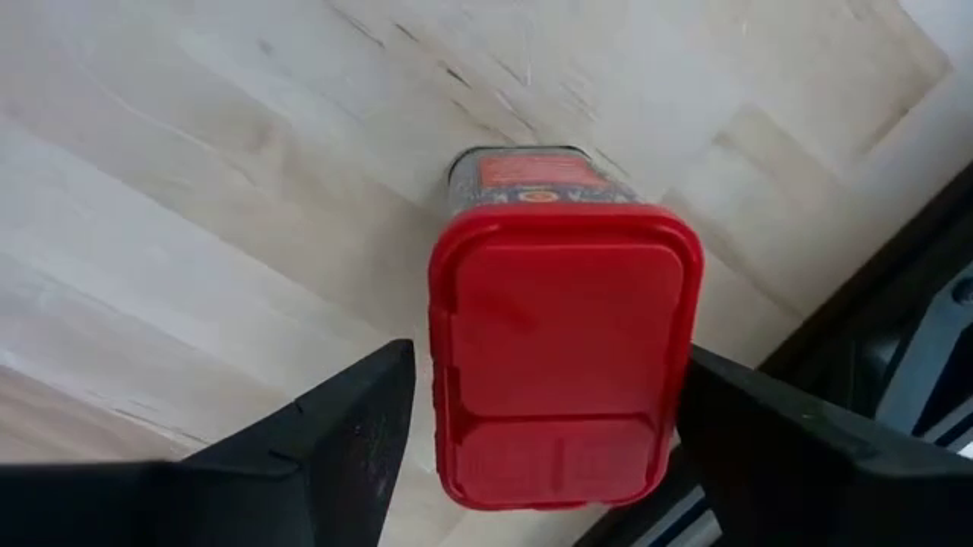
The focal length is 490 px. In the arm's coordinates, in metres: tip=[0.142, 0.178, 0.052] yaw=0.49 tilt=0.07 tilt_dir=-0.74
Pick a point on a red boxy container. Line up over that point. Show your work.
Red boxy container: pixel (566, 265)
Spot straight below the gripper: (544, 360)
Offset right in the image ≈ 0.000 m
Offset up in the image ≈ 0.030 m
Image right, in the arm's axes = (cos(yaw), sin(yaw)) = (cos(0.49), sin(0.49)) = (0.882, 0.471)
Image up, in the arm's axes = (-sin(yaw), cos(yaw)) = (-0.471, 0.882)
Move = offset right × image right + offset up × image up = 0.000 × (0.882, 0.471) + 0.030 × (-0.471, 0.882) = (-0.014, 0.026) m
New position = tip + move = (0.142, 0.178) + (-0.014, 0.026) = (0.128, 0.204) m
Distance to move = √((-0.014)² + 0.026²) = 0.030 m
Lined up before the move (within 0.02 m)? 0.030 ≥ 0.02, so no
